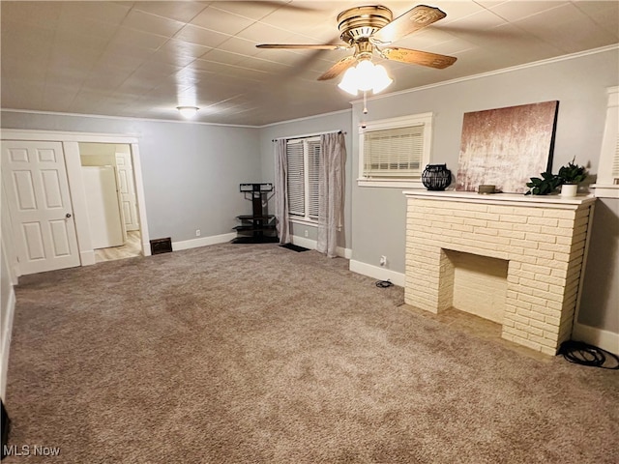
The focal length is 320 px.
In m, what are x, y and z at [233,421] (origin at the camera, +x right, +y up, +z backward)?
(-0.48, -1.19, -1.99)

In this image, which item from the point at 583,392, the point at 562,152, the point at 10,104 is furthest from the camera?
the point at 10,104

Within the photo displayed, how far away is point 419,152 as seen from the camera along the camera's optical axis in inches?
150

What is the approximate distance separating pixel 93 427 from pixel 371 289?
10.0 ft

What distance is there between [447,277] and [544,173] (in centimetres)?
134

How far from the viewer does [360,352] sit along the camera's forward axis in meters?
2.71

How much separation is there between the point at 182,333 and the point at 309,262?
2564 mm

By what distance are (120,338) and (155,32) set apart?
8.56ft

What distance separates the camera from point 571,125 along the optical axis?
2.67m

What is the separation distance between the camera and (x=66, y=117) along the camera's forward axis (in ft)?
16.0

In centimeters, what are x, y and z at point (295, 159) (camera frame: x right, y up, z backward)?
(-27, 143, -623)

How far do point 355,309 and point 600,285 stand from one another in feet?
7.08

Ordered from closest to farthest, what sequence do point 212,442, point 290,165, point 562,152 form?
point 212,442, point 562,152, point 290,165

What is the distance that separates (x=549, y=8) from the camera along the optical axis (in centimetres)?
178

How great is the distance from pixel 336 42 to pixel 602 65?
2114mm

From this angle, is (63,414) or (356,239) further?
(356,239)

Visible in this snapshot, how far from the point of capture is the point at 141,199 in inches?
224

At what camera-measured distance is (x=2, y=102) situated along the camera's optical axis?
4.02 m

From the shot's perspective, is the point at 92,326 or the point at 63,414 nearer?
the point at 63,414

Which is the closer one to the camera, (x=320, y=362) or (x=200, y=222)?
(x=320, y=362)

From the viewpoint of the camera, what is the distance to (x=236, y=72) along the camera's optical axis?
9.54ft

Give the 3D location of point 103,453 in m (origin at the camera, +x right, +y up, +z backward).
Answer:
(-1.16, -1.24, -1.78)

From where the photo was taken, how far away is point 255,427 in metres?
1.94
